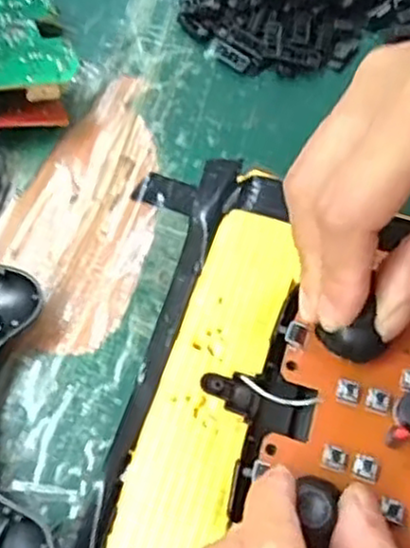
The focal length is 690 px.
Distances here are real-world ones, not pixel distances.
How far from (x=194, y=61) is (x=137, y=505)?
0.213 m

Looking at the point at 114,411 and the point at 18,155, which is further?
the point at 18,155

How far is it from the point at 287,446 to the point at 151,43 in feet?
0.702

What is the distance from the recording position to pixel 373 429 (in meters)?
0.252

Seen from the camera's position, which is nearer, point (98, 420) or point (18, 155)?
point (98, 420)

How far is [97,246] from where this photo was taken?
0.313 metres

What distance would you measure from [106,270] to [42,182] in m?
0.056

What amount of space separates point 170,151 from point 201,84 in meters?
0.042

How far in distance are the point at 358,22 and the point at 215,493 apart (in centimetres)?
24.1

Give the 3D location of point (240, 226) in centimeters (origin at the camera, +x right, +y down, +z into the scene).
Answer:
(1.4, -2.1, 29.6)

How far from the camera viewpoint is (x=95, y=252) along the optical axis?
0.311 meters

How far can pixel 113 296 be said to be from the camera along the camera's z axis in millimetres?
301

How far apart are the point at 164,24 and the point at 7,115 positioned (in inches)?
4.11

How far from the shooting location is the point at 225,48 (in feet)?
1.153

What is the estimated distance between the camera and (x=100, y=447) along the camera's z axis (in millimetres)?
278

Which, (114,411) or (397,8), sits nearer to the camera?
(114,411)

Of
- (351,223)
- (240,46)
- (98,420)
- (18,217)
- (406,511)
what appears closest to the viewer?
(351,223)

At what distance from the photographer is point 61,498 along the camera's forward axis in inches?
10.66

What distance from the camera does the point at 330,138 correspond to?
22.0 centimetres

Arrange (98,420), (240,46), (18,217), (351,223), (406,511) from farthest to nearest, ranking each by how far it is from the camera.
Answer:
1. (240,46)
2. (18,217)
3. (98,420)
4. (406,511)
5. (351,223)

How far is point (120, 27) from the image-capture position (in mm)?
360

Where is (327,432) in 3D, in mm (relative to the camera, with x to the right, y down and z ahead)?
(40, 52, 253)

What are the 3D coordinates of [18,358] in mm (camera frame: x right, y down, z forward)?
(-78, 35, 290)
